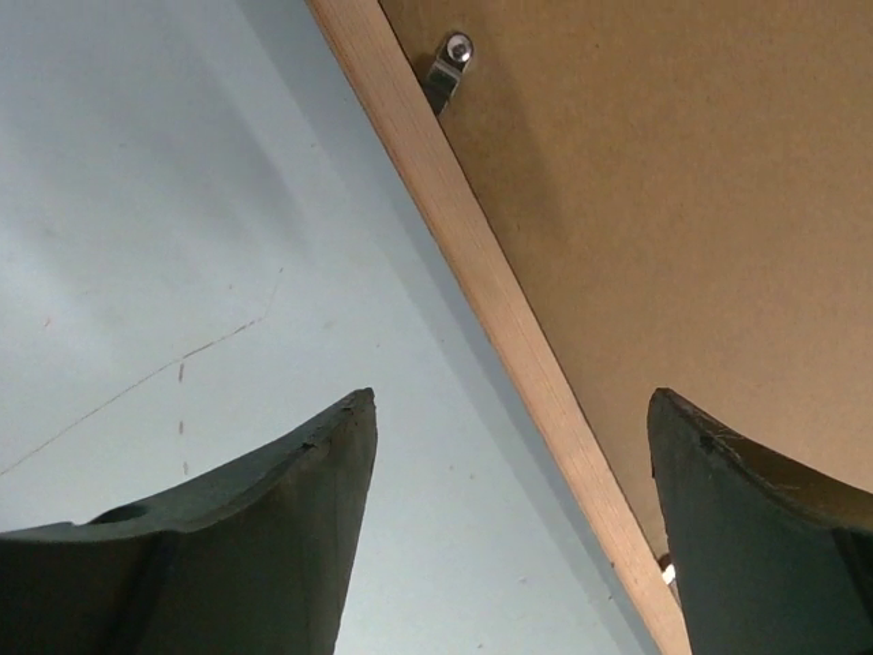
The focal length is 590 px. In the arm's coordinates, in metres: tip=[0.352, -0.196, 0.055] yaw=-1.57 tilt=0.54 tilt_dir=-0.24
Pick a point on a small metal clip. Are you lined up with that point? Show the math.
Small metal clip: at (454, 53)
Going straight down, the gripper lands at: (499, 363)
Error right in the image ≈ -0.009 m
Error up in the image ≈ 0.084 m
Image right, in the arm's axes = (cos(yaw), sin(yaw)) = (cos(-1.57), sin(-1.57)) = (0.001, -1.000)
Image up, in the arm's axes = (-sin(yaw), cos(yaw)) = (1.000, 0.001)
Move = error right * image right + error up * image up = -0.009 * (0.001, -1.000) + 0.084 * (1.000, 0.001) = (0.084, 0.009) m
New position = tip + move = (0.352, -0.196) + (0.084, 0.009) = (0.436, -0.187) m
Length of the move = sqrt(0.084^2 + 0.009^2) = 0.084 m
Lined up (within 0.02 m)? 0.084 >= 0.02, so no
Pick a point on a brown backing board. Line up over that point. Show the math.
Brown backing board: at (779, 178)
Going straight down, the gripper lands at: (499, 363)
Error right in the image ≈ 0.090 m
Error up in the image ≈ 0.051 m
Image right, in the arm's axes = (cos(yaw), sin(yaw)) = (cos(-1.57), sin(-1.57)) = (0.001, -1.000)
Image up, in the arm's axes = (-sin(yaw), cos(yaw)) = (1.000, 0.001)
Move = error right * image right + error up * image up = 0.090 * (0.001, -1.000) + 0.051 * (1.000, 0.001) = (0.051, -0.090) m
New position = tip + move = (0.352, -0.196) + (0.051, -0.090) = (0.403, -0.286) m
Length of the move = sqrt(0.051^2 + (-0.090)^2) = 0.103 m
Lined up to begin with (within 0.02 m)? 0.103 >= 0.02, so no
